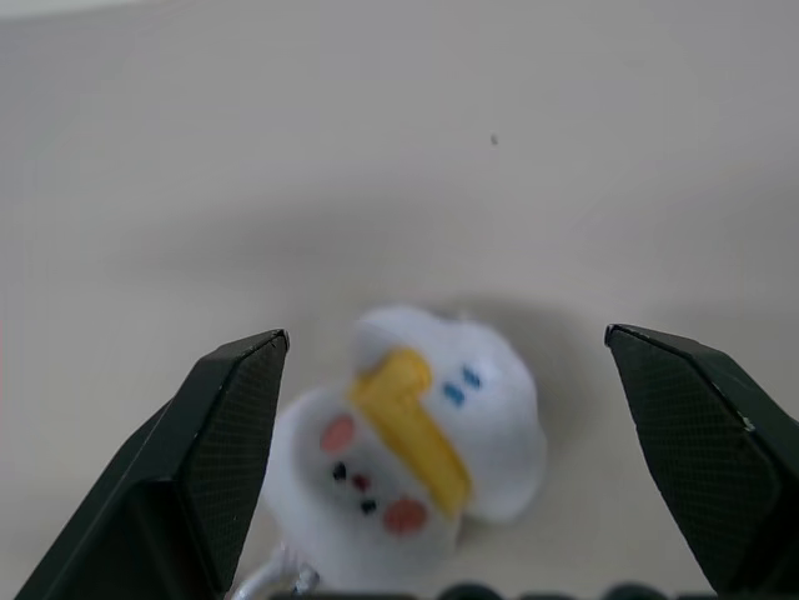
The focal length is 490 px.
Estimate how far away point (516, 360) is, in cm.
13.2
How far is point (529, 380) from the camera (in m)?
0.131
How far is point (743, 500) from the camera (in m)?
0.066
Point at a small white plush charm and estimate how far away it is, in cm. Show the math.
Position in the image: (407, 450)
Endpoints: (301, 555), (510, 346)
Span in the image = √((510 − 301)² + (555 − 346)²) = 296 px
Real span ≈ 7.5 cm
Distance = focal length × real span ÷ span in the image = 490 × 7.5 ÷ 296 = 12.4 cm
